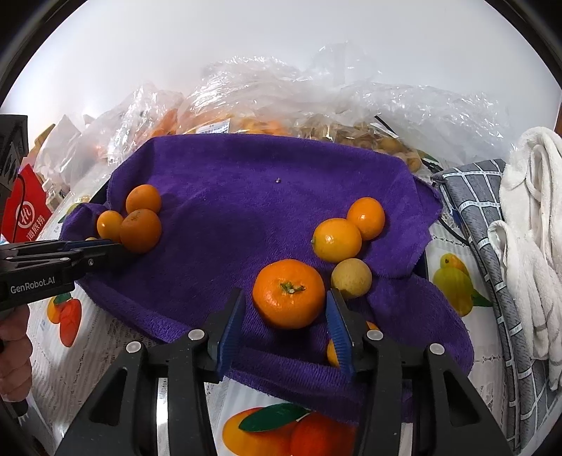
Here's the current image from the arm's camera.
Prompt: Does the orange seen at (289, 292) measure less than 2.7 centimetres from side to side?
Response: No.

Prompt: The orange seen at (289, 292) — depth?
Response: I'd say 10.5 centimetres.

